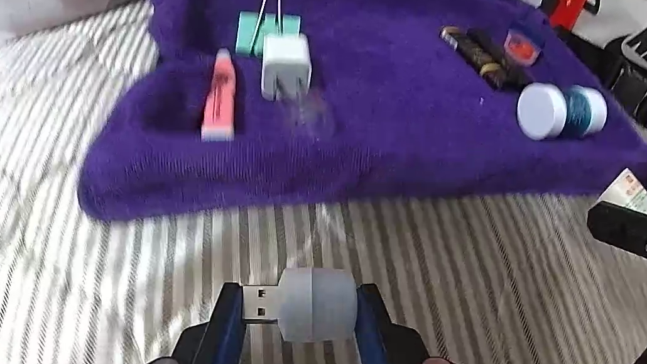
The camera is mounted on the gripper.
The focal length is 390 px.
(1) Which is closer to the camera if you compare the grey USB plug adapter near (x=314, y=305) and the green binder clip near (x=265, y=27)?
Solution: The grey USB plug adapter
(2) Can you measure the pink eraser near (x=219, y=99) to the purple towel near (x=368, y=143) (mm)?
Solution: 83 millimeters
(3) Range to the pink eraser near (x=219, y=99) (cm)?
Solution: 19.2 centimeters
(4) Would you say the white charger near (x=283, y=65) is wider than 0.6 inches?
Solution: Yes
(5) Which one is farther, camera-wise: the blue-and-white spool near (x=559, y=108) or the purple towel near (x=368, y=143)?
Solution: The blue-and-white spool
